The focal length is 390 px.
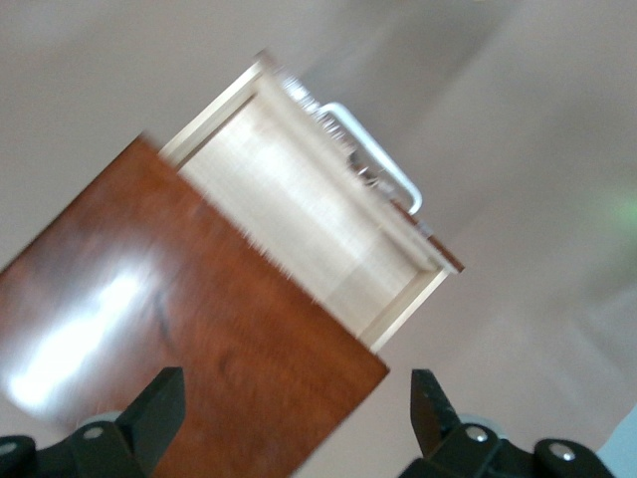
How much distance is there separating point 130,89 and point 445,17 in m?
0.49

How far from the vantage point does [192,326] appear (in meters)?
0.37

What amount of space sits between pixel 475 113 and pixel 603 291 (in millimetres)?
391

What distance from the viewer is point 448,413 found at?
0.12m

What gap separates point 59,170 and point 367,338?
1.588 feet

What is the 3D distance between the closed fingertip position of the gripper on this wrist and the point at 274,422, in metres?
0.26

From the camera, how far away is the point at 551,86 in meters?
0.64

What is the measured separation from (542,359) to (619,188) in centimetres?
32.7

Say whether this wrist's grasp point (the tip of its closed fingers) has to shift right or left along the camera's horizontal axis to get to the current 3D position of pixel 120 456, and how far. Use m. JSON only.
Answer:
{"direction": "left", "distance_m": 0.037}

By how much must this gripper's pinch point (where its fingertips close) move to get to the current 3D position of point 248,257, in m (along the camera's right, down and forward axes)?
(-0.061, -0.049, 0.211)

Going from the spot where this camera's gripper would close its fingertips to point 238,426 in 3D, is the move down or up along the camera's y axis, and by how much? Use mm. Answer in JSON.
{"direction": "down", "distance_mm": 121}

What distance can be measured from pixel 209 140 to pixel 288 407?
0.31 m

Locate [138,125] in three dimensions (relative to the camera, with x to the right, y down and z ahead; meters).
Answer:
(-0.262, -0.168, 0.550)

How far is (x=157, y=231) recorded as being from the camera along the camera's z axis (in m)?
0.36

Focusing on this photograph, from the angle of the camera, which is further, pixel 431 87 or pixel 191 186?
pixel 431 87

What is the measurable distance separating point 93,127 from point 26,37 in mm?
142

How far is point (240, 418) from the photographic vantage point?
38.4 centimetres

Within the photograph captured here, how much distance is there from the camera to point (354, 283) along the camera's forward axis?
49.0 centimetres

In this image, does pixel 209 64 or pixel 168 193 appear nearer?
pixel 168 193

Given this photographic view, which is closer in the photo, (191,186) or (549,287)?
(191,186)

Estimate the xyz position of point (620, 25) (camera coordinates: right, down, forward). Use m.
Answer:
(0.501, -0.365, 0.645)

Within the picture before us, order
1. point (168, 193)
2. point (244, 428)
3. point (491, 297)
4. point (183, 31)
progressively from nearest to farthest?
point (168, 193)
point (244, 428)
point (183, 31)
point (491, 297)

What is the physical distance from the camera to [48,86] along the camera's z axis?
53.0cm

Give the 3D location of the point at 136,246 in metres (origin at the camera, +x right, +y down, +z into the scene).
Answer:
(-0.173, 0.003, 0.360)

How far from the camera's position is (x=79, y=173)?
1.783 feet

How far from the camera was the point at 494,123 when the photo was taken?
62.5 cm

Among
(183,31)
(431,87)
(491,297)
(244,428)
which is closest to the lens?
(244,428)
